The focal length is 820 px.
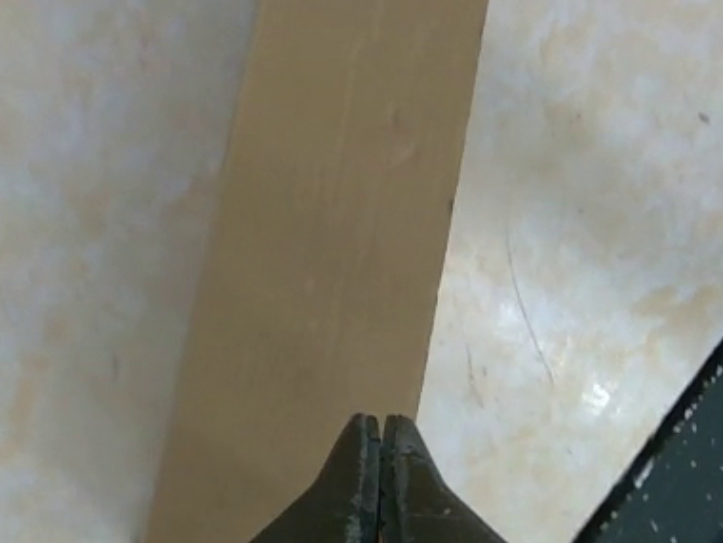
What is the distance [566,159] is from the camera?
17.04 inches

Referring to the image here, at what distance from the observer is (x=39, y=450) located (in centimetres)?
36.4

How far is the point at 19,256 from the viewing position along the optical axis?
14.65 inches

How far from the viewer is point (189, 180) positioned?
391 millimetres

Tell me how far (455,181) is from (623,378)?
25.5 cm

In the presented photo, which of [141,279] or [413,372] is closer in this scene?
[413,372]

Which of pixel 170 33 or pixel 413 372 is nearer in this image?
pixel 413 372

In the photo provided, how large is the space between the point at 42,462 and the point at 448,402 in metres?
0.191

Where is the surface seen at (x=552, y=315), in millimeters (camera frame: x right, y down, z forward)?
(99, 23, 422)

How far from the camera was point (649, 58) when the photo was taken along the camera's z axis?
17.69 inches

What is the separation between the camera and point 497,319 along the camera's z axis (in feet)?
1.363

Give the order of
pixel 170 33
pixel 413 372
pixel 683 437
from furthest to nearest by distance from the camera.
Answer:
pixel 683 437 → pixel 170 33 → pixel 413 372

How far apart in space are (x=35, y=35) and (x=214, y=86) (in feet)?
0.270

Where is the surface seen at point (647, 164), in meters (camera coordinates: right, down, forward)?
(0.154, -0.057, 0.442)

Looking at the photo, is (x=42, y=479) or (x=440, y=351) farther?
(x=440, y=351)

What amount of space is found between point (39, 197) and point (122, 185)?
3.7 cm

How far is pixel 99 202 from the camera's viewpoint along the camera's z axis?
0.382 metres

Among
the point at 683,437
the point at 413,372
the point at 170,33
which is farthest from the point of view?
the point at 683,437

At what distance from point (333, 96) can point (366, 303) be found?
53 millimetres

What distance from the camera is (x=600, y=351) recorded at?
425 millimetres

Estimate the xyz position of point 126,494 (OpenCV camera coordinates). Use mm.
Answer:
(-107, 101, 370)

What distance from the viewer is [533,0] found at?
0.438 meters
